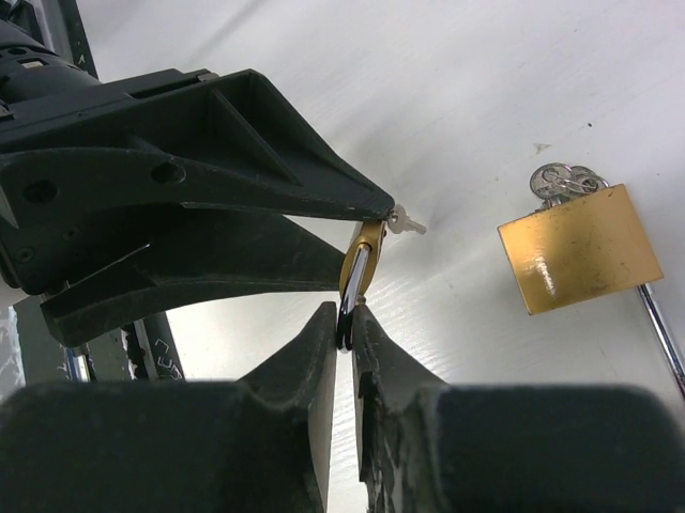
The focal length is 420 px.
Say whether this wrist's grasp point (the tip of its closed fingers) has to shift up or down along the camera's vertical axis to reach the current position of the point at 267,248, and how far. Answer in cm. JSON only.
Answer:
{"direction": "up", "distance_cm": 2.4}

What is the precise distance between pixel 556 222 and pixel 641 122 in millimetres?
66

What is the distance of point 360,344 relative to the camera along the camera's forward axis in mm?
103

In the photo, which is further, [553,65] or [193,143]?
[553,65]

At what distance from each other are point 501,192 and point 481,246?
0.099 feet

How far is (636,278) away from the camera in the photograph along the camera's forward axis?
178 millimetres

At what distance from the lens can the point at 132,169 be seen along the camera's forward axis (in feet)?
0.393

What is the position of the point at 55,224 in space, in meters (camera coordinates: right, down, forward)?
(-0.094, -0.012, 0.133)

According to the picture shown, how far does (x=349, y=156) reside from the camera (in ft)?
0.851

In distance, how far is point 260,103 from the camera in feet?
0.547

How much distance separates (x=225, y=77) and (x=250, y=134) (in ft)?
0.083

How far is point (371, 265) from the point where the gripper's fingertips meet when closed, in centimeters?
2.1

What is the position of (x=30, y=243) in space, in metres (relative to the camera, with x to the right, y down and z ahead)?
(-0.099, -0.006, 0.129)

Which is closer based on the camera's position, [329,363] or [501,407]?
[501,407]

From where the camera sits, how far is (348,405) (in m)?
0.239

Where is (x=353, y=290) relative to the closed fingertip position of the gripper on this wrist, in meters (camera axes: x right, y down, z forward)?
(0.003, -0.009, -0.009)

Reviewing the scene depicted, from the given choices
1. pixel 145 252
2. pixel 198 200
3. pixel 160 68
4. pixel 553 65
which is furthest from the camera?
pixel 160 68

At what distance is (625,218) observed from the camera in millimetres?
182

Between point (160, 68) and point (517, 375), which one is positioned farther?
point (160, 68)

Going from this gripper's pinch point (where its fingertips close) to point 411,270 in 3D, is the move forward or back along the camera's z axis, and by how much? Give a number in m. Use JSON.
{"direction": "forward", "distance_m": 0.085}

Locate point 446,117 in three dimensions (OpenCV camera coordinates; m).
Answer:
(0.057, -0.082, 0.237)

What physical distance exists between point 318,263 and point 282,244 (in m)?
0.019

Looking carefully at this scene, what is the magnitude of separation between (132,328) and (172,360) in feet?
0.142

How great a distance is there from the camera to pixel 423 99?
244 mm

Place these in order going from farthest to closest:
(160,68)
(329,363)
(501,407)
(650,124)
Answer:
1. (160,68)
2. (650,124)
3. (329,363)
4. (501,407)

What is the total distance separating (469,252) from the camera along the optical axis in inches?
8.75

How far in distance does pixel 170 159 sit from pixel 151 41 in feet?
0.988
